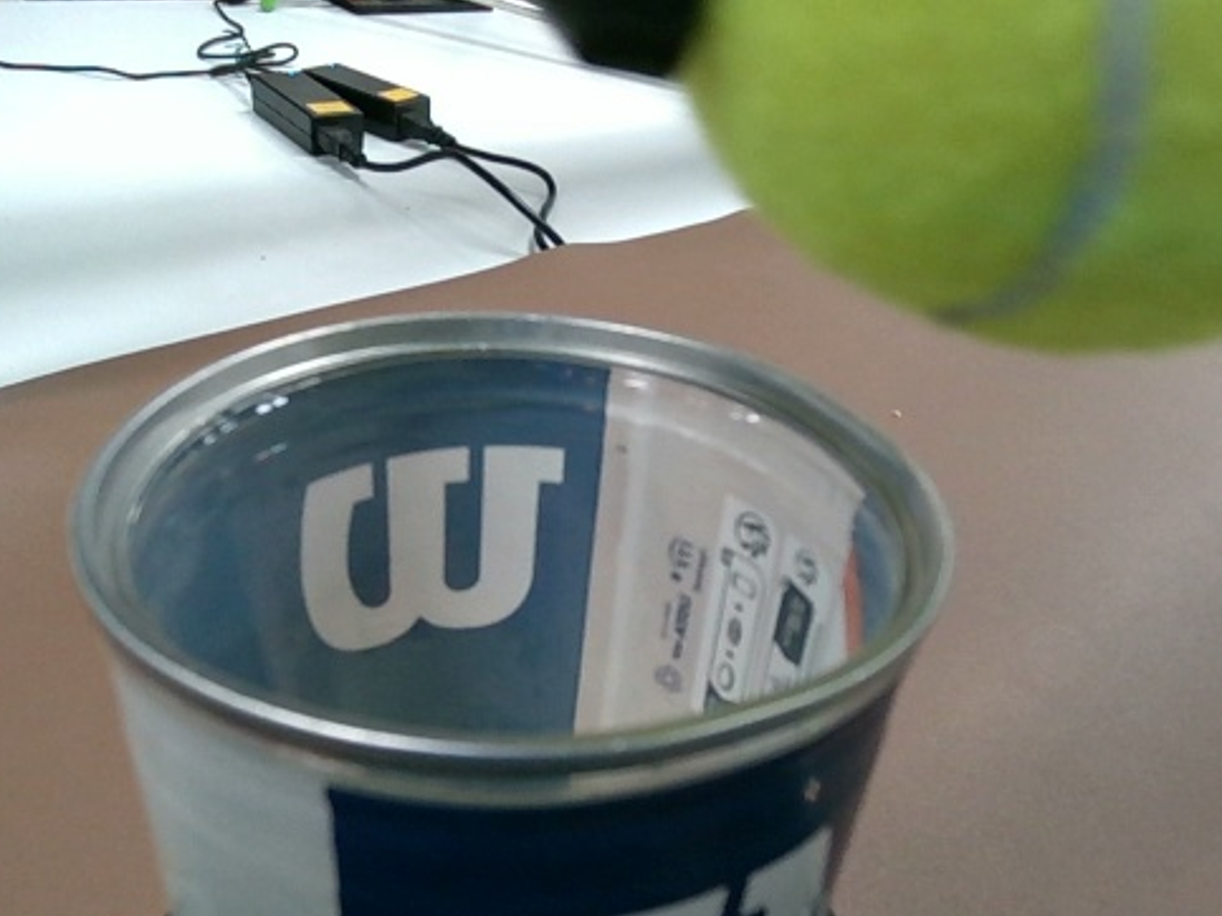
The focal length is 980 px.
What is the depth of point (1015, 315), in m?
0.105
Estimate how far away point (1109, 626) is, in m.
0.418
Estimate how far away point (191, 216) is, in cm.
61.4
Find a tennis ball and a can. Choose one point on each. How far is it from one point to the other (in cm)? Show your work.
Tennis ball: pixel (1053, 132), depth ≈ 8.9 cm
Can: pixel (512, 626), depth ≈ 14.3 cm
Gap across the image ≈ 7.3 cm
Depth gap = 14.3 - 8.9 = 5.4 cm
Total distance = √(gap across the image² + depth gap²) = √(7.3² + 5.4²) = 9.1 cm
